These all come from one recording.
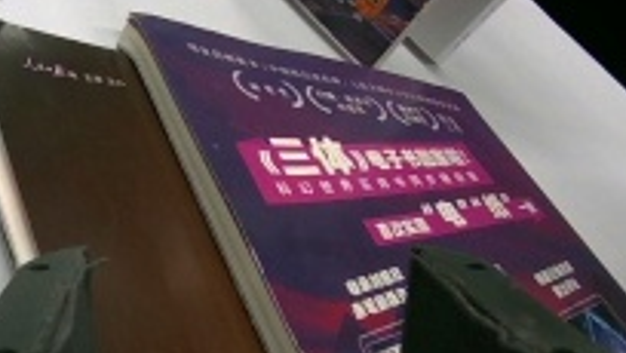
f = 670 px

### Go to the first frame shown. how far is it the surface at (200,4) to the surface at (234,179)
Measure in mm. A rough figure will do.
Somewhere around 123 millimeters.

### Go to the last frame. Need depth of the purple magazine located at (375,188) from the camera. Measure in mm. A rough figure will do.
Somewhere near 227 millimeters.

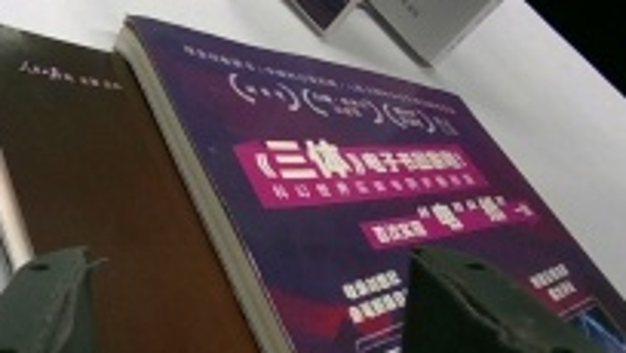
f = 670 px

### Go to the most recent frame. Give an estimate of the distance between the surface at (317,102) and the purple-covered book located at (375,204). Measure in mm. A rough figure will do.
I'd say 49 millimeters.

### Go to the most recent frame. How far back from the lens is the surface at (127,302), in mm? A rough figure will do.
It's 141 millimeters away.

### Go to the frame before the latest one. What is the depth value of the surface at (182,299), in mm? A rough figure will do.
About 151 millimeters from the camera.

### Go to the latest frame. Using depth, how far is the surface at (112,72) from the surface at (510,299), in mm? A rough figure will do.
149 millimeters or so.

